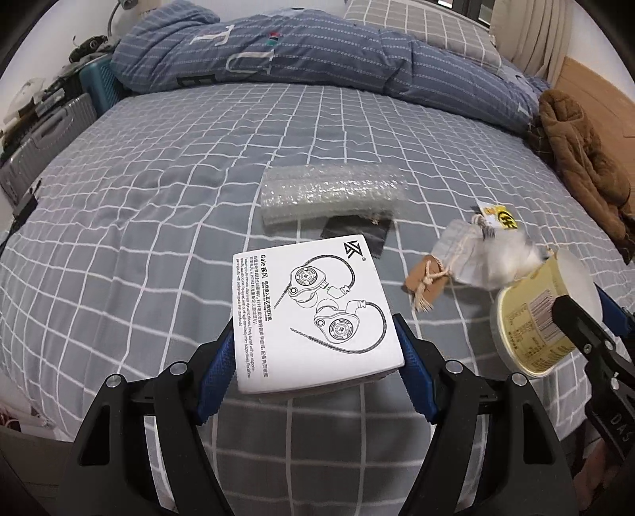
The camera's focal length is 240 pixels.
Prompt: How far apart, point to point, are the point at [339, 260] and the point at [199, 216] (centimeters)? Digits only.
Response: 17.8

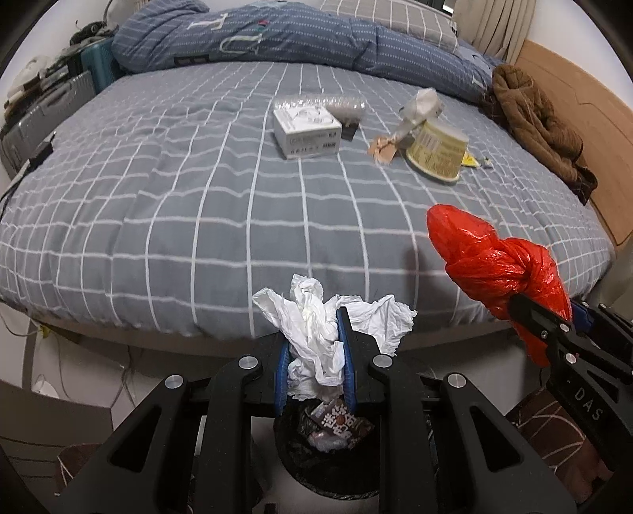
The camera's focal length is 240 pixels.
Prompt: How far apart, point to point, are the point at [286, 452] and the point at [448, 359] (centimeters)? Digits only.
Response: 59.4

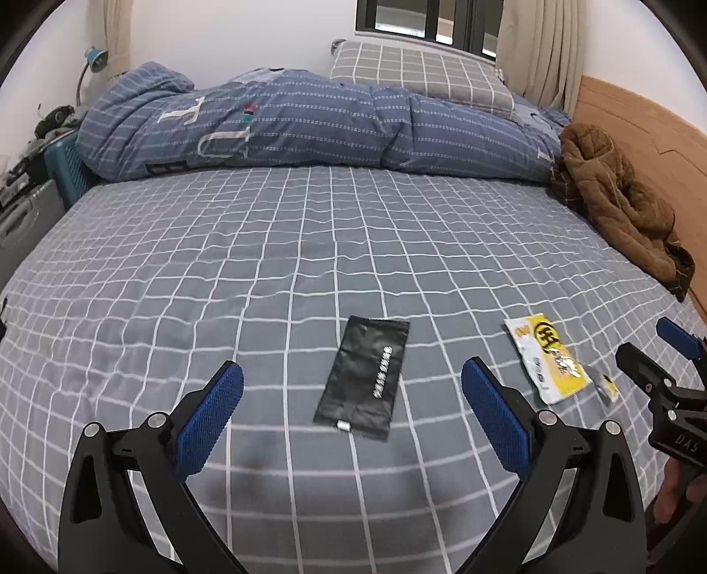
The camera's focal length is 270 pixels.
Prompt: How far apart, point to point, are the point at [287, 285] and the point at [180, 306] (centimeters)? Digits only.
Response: 12.9

